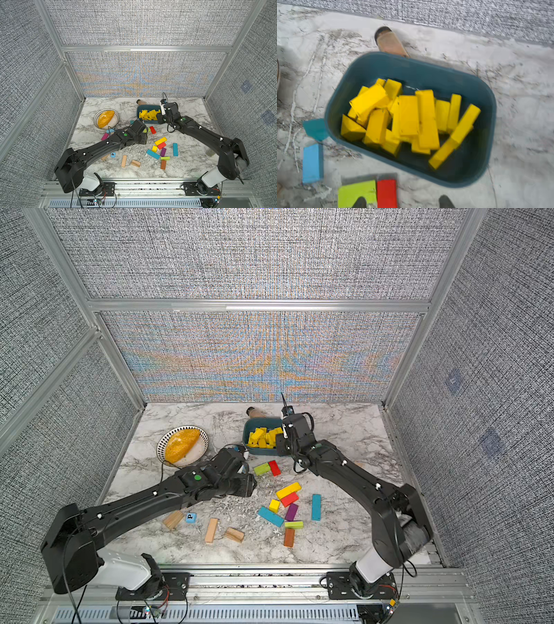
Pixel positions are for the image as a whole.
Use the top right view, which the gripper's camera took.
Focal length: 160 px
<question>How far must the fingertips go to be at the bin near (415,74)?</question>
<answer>~0.232 m.</answer>
